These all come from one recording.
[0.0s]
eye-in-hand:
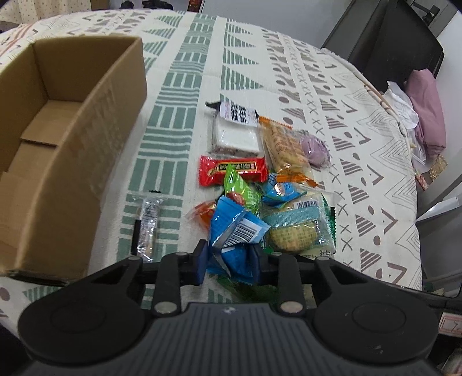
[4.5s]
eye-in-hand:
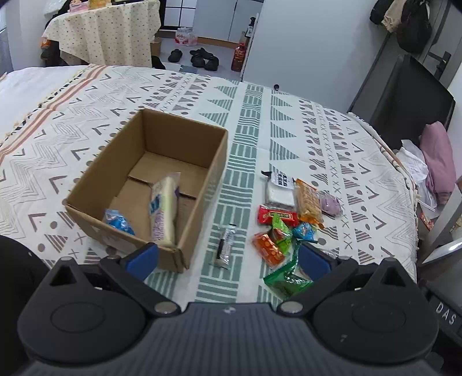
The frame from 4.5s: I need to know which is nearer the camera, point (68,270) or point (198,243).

Point (68,270), by the look of it.

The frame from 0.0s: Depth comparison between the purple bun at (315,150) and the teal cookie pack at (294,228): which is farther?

It would be the purple bun.

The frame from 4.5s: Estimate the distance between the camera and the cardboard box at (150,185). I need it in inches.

It's 13.0 in away.

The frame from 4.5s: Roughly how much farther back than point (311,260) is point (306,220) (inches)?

Point (306,220) is 8.1 in farther back.

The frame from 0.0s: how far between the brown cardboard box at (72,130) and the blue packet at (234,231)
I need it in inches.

I get 4.6 in.

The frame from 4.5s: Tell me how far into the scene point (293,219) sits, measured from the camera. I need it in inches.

Point (293,219) sits about 12.9 in away.

